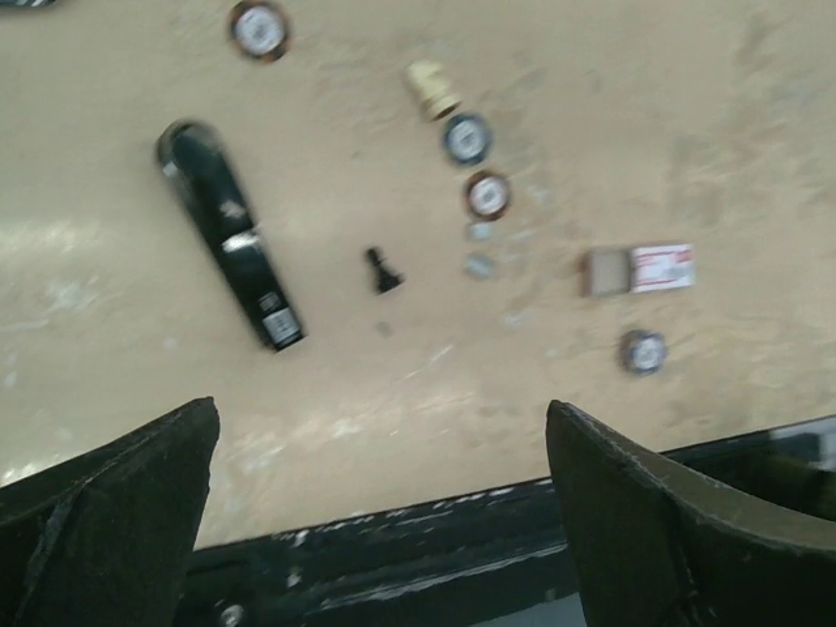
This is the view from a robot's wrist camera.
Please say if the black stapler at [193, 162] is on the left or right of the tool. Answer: Looks like left.
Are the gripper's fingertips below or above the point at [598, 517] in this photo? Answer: In the photo, the gripper's fingertips are above the point at [598, 517].
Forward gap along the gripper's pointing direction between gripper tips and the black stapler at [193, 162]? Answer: I'd say 6.9 in.
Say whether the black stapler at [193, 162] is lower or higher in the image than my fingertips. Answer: The black stapler at [193, 162] is higher in the image.
